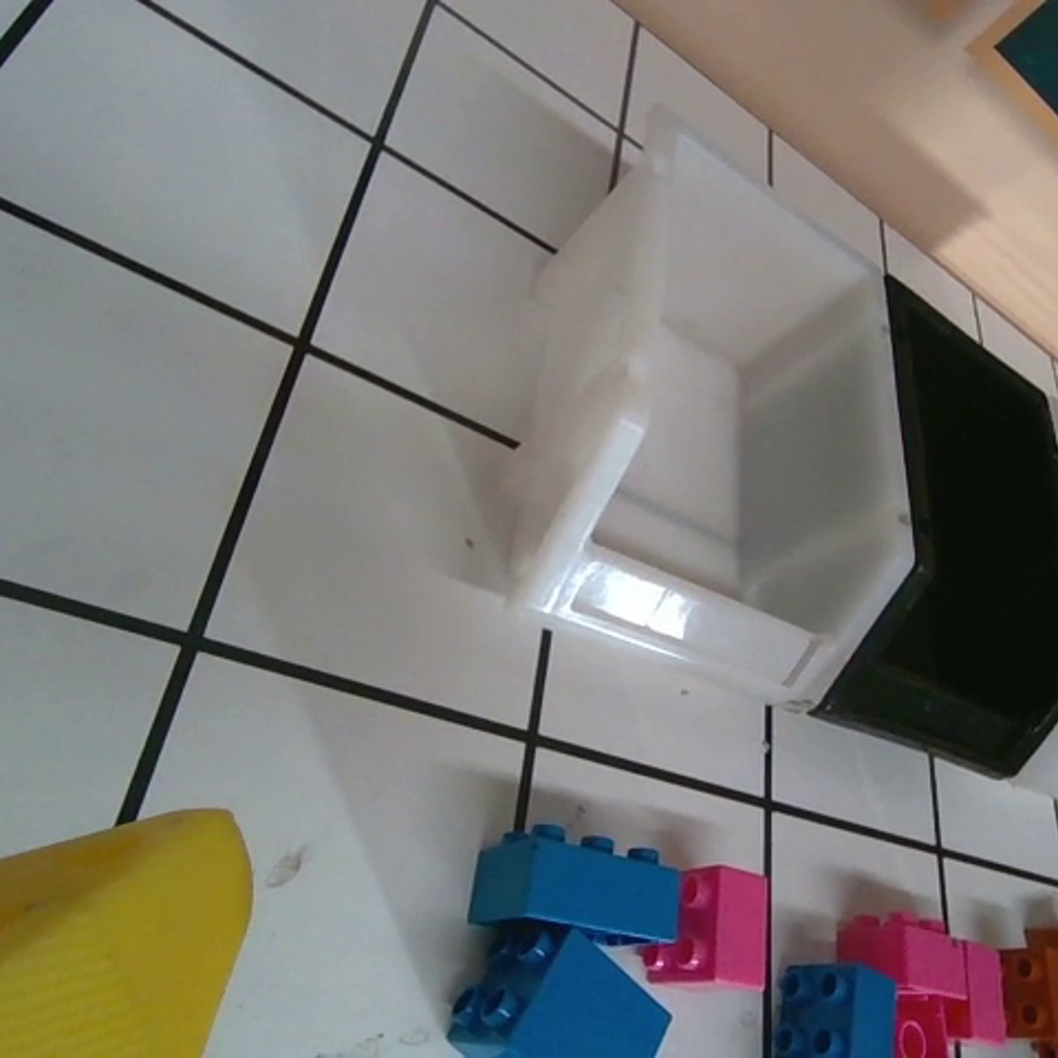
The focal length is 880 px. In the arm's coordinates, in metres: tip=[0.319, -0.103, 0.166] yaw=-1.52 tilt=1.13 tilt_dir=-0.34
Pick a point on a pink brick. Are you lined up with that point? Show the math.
Pink brick: pixel (721, 946)
Spot straight below the gripper: (238, 947)
Offset right in the image ≈ 0.119 m
Offset up in the image ≈ 0.005 m
Image right, in the arm's axes = (cos(yaw), sin(yaw)) = (cos(-1.52), sin(-1.52)) = (0.051, -0.999)
Image up, in the arm's axes = (-sin(yaw), cos(yaw)) = (0.999, 0.051)
Move = offset right × image right + offset up × image up = 0.119 × (0.051, -0.999) + 0.005 × (0.999, 0.051) = (0.011, -0.119) m
Goal = tip + move = (0.319, -0.103) + (0.011, -0.119) = (0.330, -0.222) m
Distance to move = √(0.011² + (-0.119)²) = 0.120 m
Lined up (within 0.02 m)? 0.120 ≥ 0.02, so no
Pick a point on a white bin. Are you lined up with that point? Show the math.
White bin: pixel (713, 512)
Spot straight below the gripper: (238, 947)
Offset right in the image ≈ 0.144 m
Offset up in the image ≈ 0.169 m
Image right, in the arm's axes = (cos(yaw), sin(yaw)) = (cos(-1.52), sin(-1.52)) = (0.051, -0.999)
Image up, in the arm's axes = (-sin(yaw), cos(yaw)) = (0.999, 0.051)
Move = offset right × image right + offset up × image up = 0.144 × (0.051, -0.999) + 0.169 × (0.999, 0.051) = (0.176, -0.135) m
Goal = tip + move = (0.319, -0.103) + (0.176, -0.135) = (0.495, -0.238) m
Distance to move = √(0.176² + (-0.135)²) = 0.222 m
Lined up (within 0.02 m)? 0.222 ≥ 0.02, so no
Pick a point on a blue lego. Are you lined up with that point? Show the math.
Blue lego: pixel (594, 891)
Spot straight below the gripper: (238, 947)
Offset right in the image ≈ 0.076 m
Offset up in the image ≈ 0.016 m
Image right, in the arm's axes = (cos(yaw), sin(yaw)) = (cos(-1.52), sin(-1.52)) = (0.051, -0.999)
Image up, in the arm's axes = (-sin(yaw), cos(yaw)) = (0.999, 0.051)
Move = offset right × image right + offset up × image up = 0.076 × (0.051, -0.999) + 0.016 × (0.999, 0.051) = (0.020, -0.075) m
Goal = tip + move = (0.319, -0.103) + (0.020, -0.075) = (0.339, -0.178) m
Distance to move = √(0.020² + (-0.075)²) = 0.078 m
Lined up (within 0.02 m)? 0.078 ≥ 0.02, so no
